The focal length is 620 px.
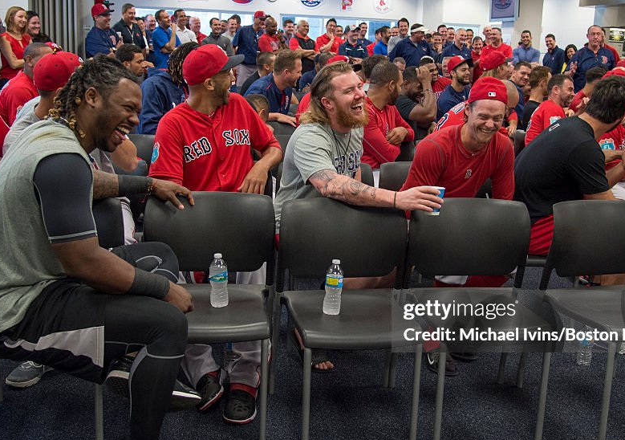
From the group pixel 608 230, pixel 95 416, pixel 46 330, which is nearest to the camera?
pixel 46 330

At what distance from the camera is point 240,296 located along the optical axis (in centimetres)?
236

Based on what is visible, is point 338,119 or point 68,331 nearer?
point 68,331

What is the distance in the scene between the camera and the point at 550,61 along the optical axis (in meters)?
11.3

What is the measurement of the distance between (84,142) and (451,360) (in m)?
1.89

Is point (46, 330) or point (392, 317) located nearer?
point (46, 330)

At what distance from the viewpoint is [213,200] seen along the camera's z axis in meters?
2.50

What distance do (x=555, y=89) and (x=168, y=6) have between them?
1885cm

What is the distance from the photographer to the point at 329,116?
2671 millimetres

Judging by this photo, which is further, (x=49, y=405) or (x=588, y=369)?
(x=588, y=369)

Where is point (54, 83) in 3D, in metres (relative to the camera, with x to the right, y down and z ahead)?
(-1.00, -0.53, 2.40)

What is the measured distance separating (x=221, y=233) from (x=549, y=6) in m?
21.0

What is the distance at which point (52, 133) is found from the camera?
170 cm

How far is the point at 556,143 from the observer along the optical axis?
2.89 metres

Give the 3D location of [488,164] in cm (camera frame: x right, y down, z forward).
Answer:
(81, -26, 286)

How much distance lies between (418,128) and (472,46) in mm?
6518

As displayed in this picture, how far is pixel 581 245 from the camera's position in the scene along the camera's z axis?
8.49 ft

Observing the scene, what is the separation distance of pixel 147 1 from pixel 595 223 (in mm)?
21197

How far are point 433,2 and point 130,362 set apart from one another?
23.0m

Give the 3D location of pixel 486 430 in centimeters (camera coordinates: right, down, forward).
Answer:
(66, 80, 236)

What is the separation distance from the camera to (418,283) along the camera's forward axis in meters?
3.34

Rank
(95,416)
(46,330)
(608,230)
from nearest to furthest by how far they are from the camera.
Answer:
1. (46,330)
2. (95,416)
3. (608,230)

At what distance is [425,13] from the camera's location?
2277 cm
